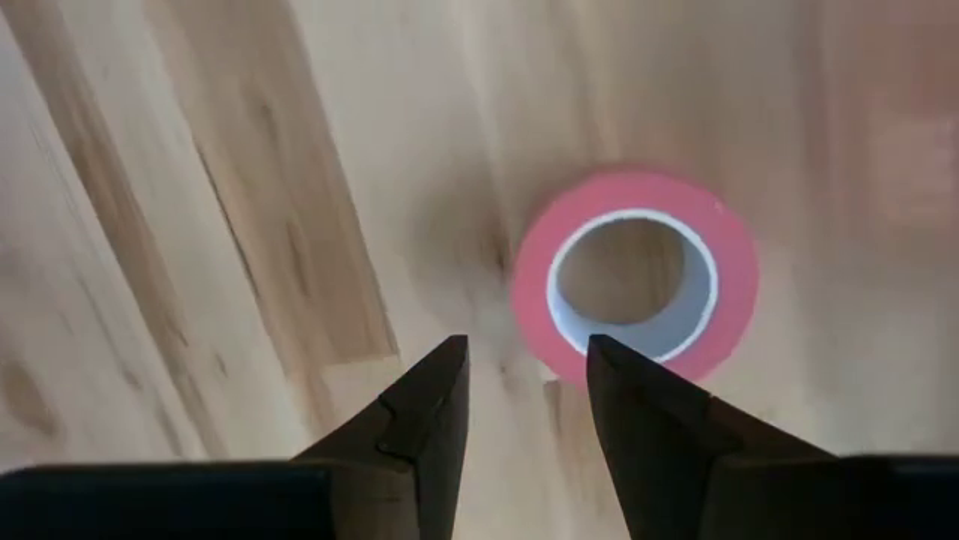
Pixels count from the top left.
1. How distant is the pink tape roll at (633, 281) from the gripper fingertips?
It's 52 mm.
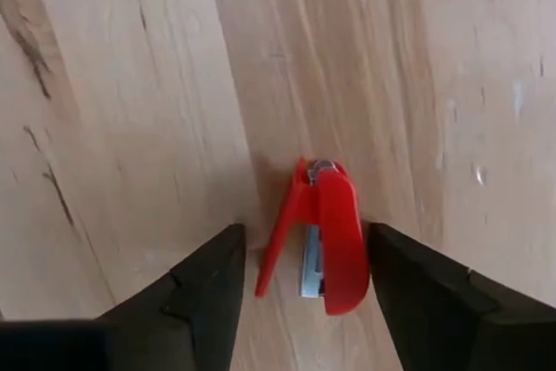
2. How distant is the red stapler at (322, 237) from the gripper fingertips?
It's 11 mm.
